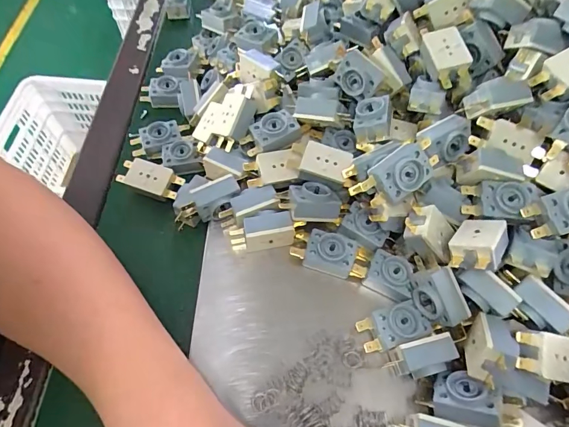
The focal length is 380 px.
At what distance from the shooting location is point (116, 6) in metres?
1.510

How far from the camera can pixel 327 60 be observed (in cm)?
32.8

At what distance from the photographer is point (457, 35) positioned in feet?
0.932

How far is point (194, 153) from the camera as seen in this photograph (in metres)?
0.344

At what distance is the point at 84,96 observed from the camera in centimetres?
117.2

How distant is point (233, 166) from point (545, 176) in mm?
229

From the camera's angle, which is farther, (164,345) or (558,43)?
(558,43)

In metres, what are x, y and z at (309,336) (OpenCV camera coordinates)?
(0.018, 0.087, 0.269)

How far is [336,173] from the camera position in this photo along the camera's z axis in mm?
285

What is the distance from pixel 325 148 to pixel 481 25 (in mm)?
157

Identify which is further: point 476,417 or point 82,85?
point 82,85

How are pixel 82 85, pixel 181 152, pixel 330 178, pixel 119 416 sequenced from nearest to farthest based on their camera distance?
pixel 119 416 → pixel 330 178 → pixel 181 152 → pixel 82 85

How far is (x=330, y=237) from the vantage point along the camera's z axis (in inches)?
11.26

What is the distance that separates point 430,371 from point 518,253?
0.095 metres

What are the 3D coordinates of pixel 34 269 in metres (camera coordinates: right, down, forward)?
(-0.156, 0.035, 0.237)

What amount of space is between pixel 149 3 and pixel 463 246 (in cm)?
49.7

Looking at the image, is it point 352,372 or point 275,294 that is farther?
point 275,294

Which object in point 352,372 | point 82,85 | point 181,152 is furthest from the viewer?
point 82,85

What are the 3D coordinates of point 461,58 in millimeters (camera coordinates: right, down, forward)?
(134, -117, 286)

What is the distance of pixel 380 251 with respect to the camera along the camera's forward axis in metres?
0.286

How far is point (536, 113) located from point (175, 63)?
343 millimetres

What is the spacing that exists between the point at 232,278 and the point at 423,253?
14.0cm

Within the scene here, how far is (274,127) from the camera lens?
304 mm
